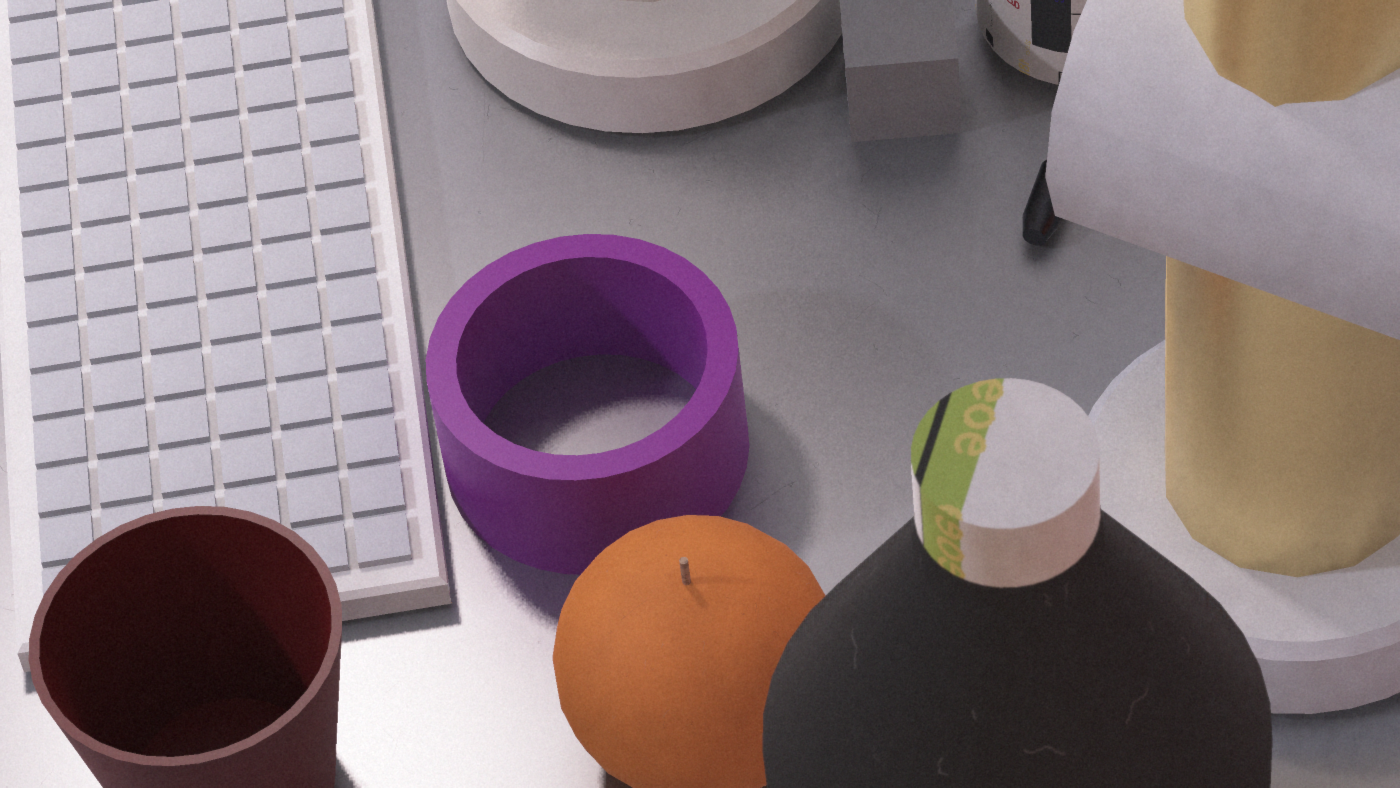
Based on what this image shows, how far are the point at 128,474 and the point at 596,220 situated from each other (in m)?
0.18

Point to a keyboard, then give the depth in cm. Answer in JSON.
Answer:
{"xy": [209, 288], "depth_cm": 140.5}

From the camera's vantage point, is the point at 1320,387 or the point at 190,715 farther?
the point at 190,715

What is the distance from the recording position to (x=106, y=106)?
1.46m

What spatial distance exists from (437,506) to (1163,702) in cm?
63.8

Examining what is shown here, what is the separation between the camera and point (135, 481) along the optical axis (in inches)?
53.55

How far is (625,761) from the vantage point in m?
1.25

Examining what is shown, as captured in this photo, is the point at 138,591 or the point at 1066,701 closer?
the point at 1066,701

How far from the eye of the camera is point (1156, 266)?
1.40m

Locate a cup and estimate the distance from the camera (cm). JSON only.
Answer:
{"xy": [194, 654], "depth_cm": 130.9}

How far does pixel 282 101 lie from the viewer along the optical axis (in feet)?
4.76

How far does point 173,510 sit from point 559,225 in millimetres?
209

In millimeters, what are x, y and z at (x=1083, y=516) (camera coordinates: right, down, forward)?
(61, 19, 705)

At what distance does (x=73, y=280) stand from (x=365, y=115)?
11.2 centimetres

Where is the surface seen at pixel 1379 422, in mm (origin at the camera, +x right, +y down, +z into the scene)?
(189, 8, 1236)

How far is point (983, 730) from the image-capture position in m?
0.73

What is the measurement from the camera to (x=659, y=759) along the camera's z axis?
4.094ft

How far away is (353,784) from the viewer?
130.6 cm

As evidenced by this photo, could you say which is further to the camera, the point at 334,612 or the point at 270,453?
the point at 270,453
